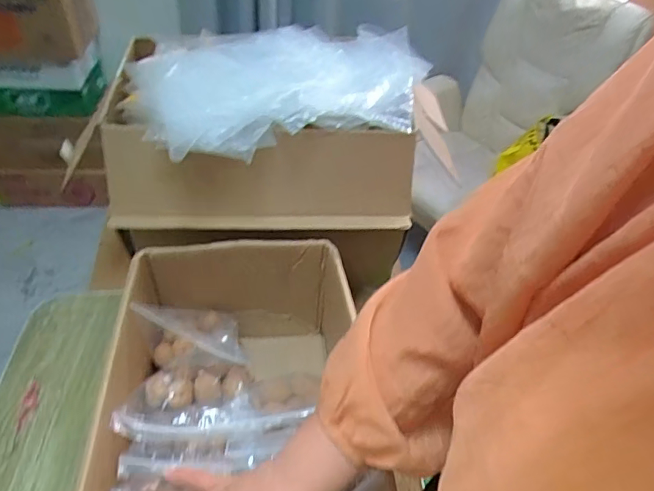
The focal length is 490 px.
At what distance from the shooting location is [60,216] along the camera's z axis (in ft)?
5.59

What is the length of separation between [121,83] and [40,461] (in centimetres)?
48.4

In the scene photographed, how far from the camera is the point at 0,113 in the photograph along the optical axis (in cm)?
151.9

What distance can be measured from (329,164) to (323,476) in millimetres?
368

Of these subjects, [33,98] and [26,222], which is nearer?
[33,98]

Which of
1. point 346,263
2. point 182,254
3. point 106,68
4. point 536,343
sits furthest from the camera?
point 106,68

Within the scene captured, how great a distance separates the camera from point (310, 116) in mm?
589

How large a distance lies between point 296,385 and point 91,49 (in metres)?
1.39

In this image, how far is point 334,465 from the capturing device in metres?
0.37

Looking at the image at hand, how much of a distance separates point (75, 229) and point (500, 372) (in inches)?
65.95

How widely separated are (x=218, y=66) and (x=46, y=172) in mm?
1329

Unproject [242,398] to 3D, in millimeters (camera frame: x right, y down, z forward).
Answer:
(-89, 162, 513)

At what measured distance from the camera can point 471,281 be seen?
0.34 metres

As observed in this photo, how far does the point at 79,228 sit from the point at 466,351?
1590 millimetres

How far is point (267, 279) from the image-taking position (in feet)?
2.12

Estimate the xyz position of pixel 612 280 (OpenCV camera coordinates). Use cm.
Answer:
(11.5, 1.4, 19.6)

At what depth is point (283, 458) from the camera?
0.38 meters

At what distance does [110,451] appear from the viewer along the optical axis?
0.43 meters

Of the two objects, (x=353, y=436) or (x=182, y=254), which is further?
(x=182, y=254)

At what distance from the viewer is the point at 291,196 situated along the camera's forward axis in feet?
2.03

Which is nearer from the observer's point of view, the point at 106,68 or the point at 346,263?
the point at 346,263

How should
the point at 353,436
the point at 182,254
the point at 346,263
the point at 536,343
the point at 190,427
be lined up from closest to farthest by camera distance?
the point at 536,343, the point at 353,436, the point at 190,427, the point at 182,254, the point at 346,263

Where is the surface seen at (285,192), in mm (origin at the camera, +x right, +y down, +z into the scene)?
(-53, -67, 611)
